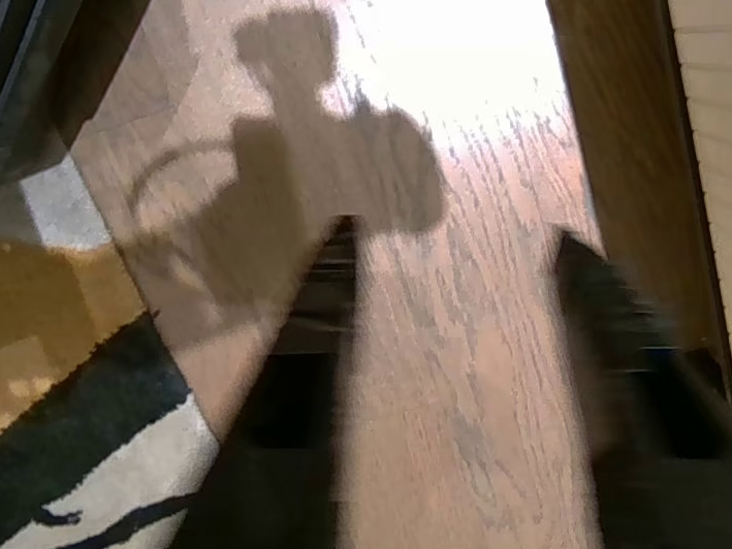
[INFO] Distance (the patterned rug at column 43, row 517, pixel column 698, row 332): 63.7 cm
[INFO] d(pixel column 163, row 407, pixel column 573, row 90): 44.8 cm
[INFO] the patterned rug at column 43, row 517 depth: 65.1 cm
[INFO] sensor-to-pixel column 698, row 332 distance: 57.6 cm
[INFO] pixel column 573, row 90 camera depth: 51.9 cm
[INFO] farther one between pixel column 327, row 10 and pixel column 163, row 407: pixel column 163, row 407
